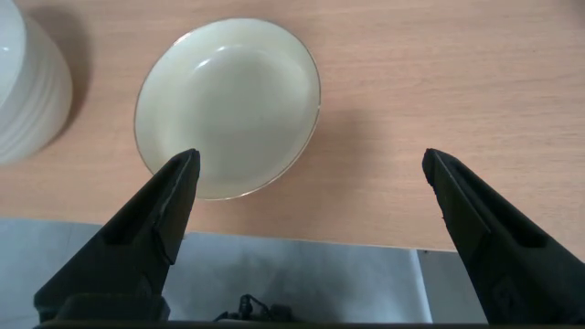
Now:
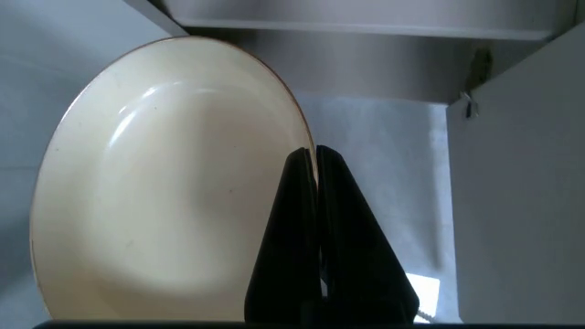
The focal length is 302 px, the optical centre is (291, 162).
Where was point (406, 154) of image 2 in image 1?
[393, 273]
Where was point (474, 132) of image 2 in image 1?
[432, 268]
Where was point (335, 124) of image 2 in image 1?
[337, 250]
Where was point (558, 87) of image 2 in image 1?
[457, 264]
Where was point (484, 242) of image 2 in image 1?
out of view
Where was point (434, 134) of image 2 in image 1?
[412, 256]
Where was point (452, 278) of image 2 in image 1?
out of view
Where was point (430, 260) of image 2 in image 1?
out of view
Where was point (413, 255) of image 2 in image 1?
out of view
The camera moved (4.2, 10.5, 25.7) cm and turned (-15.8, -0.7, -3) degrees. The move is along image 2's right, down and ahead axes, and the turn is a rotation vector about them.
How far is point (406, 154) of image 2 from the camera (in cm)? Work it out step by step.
Match in image 1: (393, 273)
Lens distortion: small
Without the rotation = (393, 273) rotated by (15.8, 0.7, 3) degrees = (387, 190)
Shift in y = 190 - 154 = 36 px
Pixels from centre = 190 - 162 = 28 px
Depth = (focal length × move down - pixels from centre × move ahead) / shift = (302 × 10.5 - 28 × 25.7) / 36 = (3171 - 719.6) / 36 = 2451.4 / 36 = 68.1 cm
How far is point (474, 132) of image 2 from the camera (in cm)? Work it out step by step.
Match in image 1: (432, 268)
Lens distortion: small
Without the rotation = (432, 268) rotated by (15.8, 0.7, 3) degrees = (425, 188)
Shift in y = 188 - 132 = 56 px
Pixels from centre = 188 - 162 = 26 px
Depth = (focal length × move down - pixels from centre × move ahead) / shift = (302 × 10.5 - 26 × 25.7) / 56 = (3171 - 668.2) / 56 = 2502.8 / 56 = 44.7 cm
